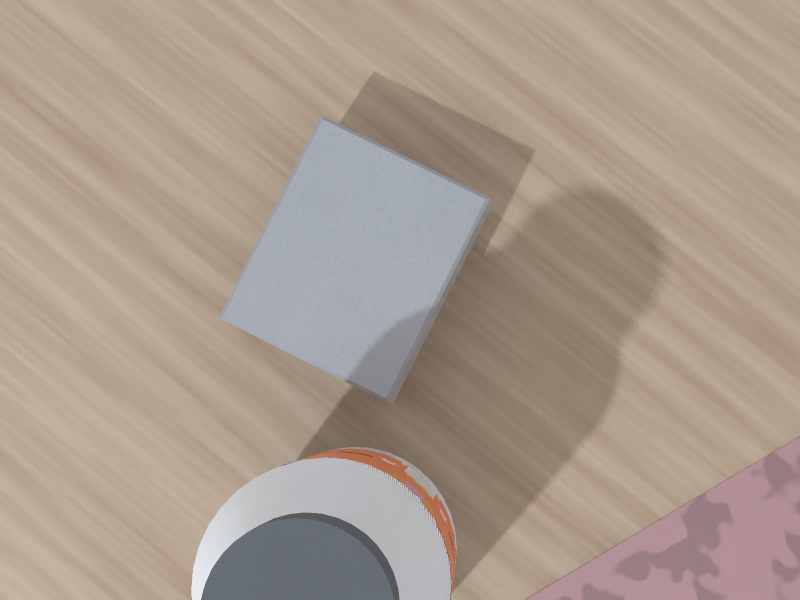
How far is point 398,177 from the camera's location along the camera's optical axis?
13.07 inches

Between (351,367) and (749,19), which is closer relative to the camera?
(351,367)

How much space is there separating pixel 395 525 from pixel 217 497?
0.100 m

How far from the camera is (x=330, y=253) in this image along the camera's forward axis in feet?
1.088

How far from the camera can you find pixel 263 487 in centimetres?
27.0

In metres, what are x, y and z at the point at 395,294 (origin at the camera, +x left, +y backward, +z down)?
(0.001, -0.330, -0.001)

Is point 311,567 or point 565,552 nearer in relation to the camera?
point 311,567

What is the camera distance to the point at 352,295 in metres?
0.331

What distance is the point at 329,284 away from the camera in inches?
13.04

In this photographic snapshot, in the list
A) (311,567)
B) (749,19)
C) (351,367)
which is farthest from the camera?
(749,19)

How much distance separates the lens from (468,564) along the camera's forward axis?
35.0 cm

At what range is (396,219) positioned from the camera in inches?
13.05

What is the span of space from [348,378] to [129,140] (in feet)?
0.261

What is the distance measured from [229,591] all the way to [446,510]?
107 millimetres

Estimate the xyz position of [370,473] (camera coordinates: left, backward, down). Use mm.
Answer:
(5, -273, 30)

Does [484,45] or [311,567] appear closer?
[311,567]

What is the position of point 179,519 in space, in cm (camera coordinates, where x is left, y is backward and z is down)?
(5.0, -35.4, 4.9)

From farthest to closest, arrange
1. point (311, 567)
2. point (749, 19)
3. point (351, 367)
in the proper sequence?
point (749, 19) > point (351, 367) > point (311, 567)

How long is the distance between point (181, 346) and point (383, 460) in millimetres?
66

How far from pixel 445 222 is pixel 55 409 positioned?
10.0cm

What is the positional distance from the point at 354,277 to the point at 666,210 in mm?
74

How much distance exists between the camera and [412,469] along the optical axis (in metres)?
0.336

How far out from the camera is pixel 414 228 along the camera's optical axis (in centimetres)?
33.1
